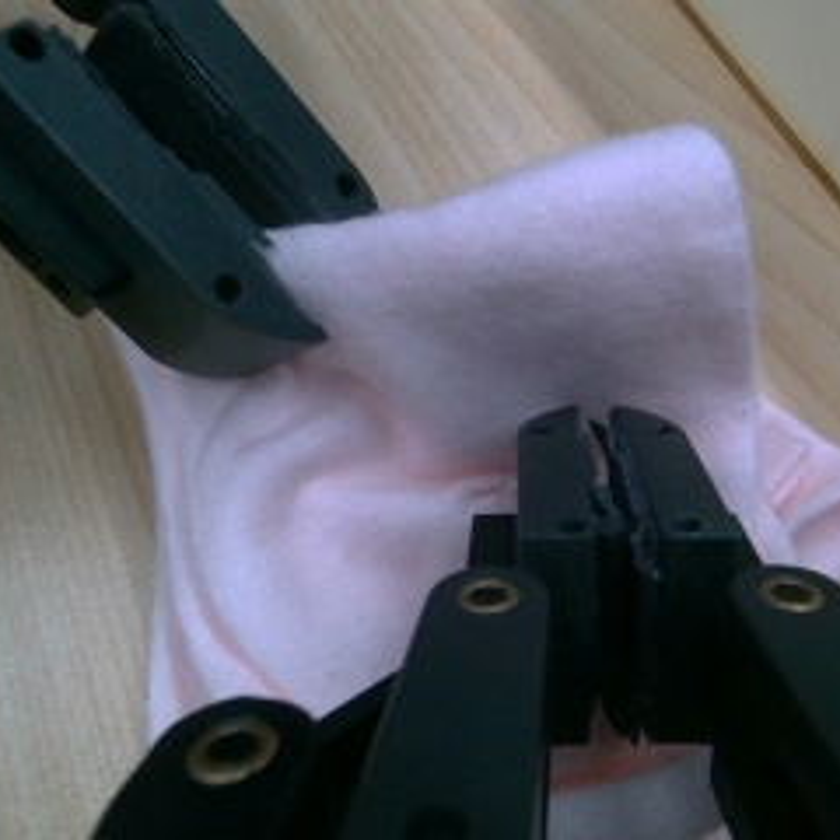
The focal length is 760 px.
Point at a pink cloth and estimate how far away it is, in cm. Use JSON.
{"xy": [533, 295], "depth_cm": 8.2}
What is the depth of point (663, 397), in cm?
9.8
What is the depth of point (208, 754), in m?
0.051
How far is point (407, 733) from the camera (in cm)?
4.8
